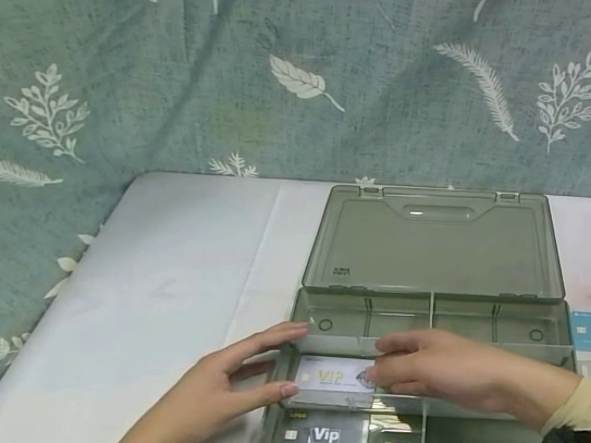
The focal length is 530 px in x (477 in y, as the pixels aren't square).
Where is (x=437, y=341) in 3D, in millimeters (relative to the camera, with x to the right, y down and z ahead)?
(115, 110, 420)

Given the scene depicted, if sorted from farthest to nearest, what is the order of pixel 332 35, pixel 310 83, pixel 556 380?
pixel 310 83 > pixel 332 35 > pixel 556 380

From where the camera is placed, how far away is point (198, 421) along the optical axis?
490 millimetres

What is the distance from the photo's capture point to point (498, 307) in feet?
1.830

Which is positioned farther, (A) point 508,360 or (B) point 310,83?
(B) point 310,83

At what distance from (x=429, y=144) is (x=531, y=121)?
13.7cm

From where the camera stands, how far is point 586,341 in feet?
1.750

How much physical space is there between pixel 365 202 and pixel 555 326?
30.9 cm

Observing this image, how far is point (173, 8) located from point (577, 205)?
555 millimetres

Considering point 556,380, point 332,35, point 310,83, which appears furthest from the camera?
point 310,83

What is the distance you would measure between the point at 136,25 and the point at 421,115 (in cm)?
32.3

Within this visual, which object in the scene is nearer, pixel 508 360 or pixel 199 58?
pixel 508 360

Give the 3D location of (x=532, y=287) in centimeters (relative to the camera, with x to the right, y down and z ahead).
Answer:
(27.4, 8.8, 57.4)

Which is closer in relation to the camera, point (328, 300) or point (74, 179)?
point (328, 300)

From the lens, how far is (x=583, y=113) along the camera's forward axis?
1.860ft

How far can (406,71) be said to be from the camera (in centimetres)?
57.5

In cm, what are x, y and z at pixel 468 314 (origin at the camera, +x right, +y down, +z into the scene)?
(19.8, 12.1, 58.7)

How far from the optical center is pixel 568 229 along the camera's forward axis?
64.1 cm

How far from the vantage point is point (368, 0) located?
55.0cm

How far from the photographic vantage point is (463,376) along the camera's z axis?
1.266ft

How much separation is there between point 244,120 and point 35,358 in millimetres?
380

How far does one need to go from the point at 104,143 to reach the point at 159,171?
12.5cm

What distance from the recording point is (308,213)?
2.425 feet
